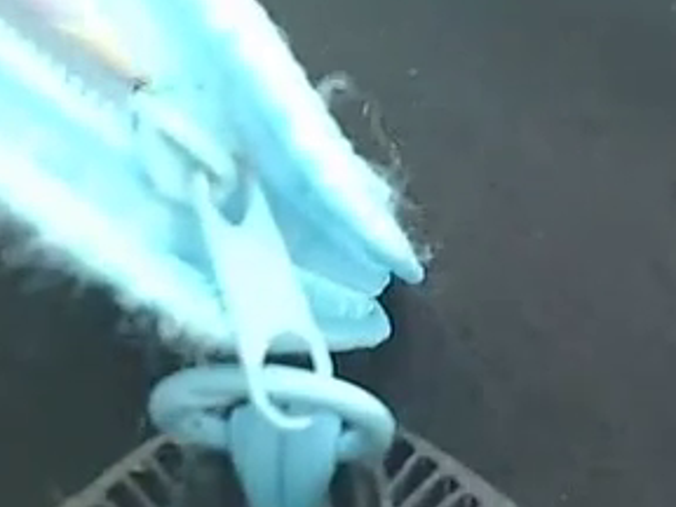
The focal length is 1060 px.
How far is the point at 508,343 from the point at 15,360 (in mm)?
127

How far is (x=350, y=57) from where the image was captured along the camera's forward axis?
33.3 centimetres

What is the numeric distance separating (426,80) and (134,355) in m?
0.143

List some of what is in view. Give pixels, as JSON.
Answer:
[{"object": "zip slider", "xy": [231, 210]}]

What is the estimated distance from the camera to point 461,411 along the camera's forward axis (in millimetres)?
267

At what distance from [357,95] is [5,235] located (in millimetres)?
119

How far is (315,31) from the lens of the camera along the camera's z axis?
13.20 inches

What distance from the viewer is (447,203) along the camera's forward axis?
309 mm

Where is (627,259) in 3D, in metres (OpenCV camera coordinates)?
(0.087, 0.002, 0.319)

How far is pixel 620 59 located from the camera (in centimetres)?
37.9

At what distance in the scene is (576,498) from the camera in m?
0.263

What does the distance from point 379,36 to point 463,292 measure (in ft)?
0.325

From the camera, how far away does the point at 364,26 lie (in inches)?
13.54

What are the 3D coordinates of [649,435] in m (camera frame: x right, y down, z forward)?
(0.082, 0.048, 0.281)

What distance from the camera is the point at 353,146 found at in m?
0.310
